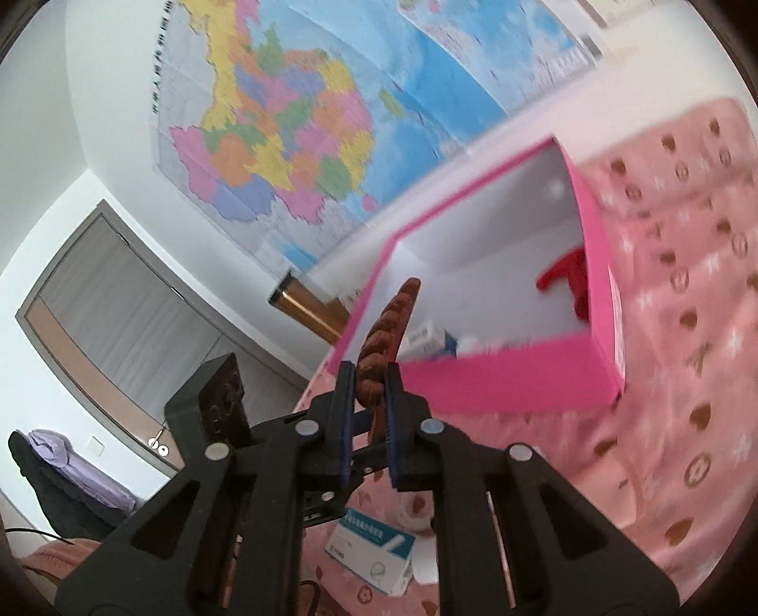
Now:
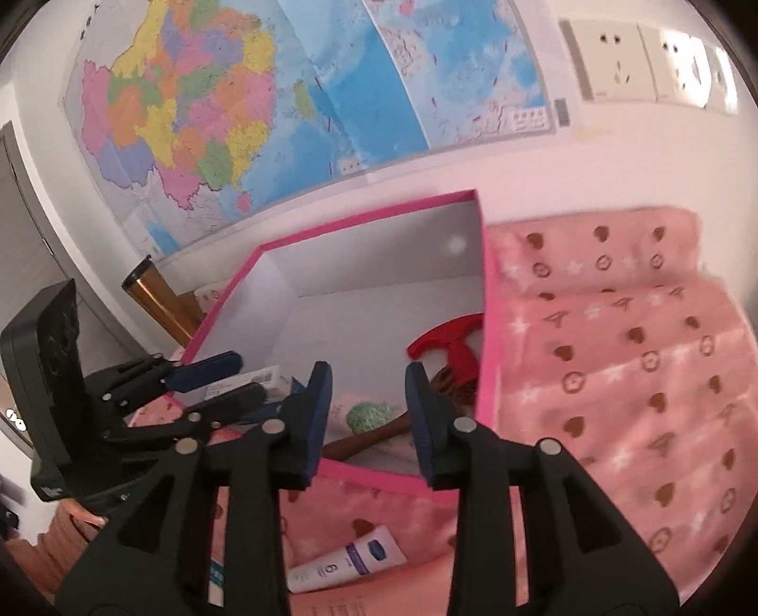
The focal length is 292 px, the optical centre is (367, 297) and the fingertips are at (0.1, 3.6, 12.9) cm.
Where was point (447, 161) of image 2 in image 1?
[523, 119]
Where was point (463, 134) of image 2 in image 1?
[527, 93]
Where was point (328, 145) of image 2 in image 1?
[426, 135]
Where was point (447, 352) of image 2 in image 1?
[568, 279]
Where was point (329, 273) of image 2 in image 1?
[459, 245]
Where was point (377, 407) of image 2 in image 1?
[521, 342]
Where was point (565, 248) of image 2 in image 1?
[645, 166]
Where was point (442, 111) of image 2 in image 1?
[502, 79]
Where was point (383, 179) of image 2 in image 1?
[480, 150]
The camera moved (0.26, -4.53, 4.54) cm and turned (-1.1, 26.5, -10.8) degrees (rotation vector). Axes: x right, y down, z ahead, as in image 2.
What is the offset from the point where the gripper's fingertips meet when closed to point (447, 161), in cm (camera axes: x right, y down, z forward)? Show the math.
In image 1: (523, 119)
Lens distortion: too large to triangulate
Depth: about 26.5 cm
Right of the camera: about 8.1 cm
Down from the camera: about -13.8 cm
Offset = (right, down, depth) - fingertips = (8.1, -13.8, 26.5) - (0.1, 3.6, 12.9) = (8.0, -17.4, 13.6) cm
Is that point where the fingertips would close? no
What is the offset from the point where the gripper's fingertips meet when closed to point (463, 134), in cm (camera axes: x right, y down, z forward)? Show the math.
In image 1: (527, 93)
Lens distortion: too large to triangulate
Depth: about 23.9 cm
Right of the camera: about 9.2 cm
Down from the camera: about -15.7 cm
Offset = (right, down, depth) - fingertips = (9.2, -15.7, 23.9) - (0.1, 3.6, 12.9) = (9.1, -19.3, 11.0) cm
Is that point where the fingertips would close? no
